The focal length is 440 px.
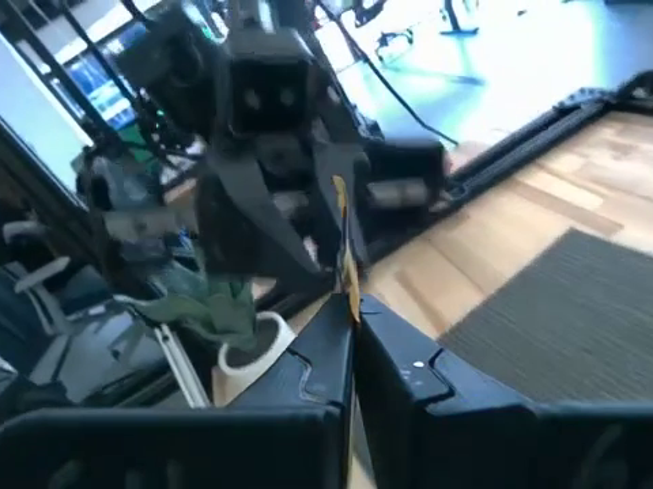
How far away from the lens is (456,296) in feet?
1.76

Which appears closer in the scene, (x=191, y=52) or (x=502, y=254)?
(x=191, y=52)

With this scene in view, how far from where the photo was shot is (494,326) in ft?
1.57

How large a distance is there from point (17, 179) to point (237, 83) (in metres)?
0.43

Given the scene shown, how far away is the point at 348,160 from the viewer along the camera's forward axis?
21.7cm

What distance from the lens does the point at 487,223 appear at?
61.5 centimetres

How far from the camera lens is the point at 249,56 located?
207mm

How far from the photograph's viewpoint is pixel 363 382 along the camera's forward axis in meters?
0.09

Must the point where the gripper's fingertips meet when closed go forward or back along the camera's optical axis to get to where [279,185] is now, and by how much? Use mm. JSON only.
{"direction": "forward", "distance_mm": 120}

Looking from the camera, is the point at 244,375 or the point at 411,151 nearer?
the point at 411,151

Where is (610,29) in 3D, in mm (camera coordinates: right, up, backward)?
(1892, 1438, -2957)

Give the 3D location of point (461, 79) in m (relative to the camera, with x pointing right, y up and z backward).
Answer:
(1.029, 1.257, -3.377)

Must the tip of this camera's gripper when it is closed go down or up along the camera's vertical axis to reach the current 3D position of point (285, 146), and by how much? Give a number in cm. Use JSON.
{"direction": "up", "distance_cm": 7.0}

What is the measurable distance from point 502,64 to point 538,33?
1.575 feet

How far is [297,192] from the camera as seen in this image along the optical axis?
231 millimetres

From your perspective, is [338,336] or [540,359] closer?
[338,336]

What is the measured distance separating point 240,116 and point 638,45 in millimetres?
3202

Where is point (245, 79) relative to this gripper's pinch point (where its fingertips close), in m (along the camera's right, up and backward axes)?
(-0.048, 0.098, -0.103)

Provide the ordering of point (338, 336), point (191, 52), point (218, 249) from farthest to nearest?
point (191, 52) → point (218, 249) → point (338, 336)

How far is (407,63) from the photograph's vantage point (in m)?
4.37

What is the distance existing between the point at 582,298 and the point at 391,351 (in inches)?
17.80

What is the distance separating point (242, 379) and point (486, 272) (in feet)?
1.05

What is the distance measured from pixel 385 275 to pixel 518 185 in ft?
0.77

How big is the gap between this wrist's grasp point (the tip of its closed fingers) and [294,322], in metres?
0.55

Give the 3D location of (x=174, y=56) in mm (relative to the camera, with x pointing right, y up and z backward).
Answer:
(-87, 108, -252)

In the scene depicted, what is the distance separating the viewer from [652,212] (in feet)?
1.61

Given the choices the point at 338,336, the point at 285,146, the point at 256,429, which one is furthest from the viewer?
the point at 285,146
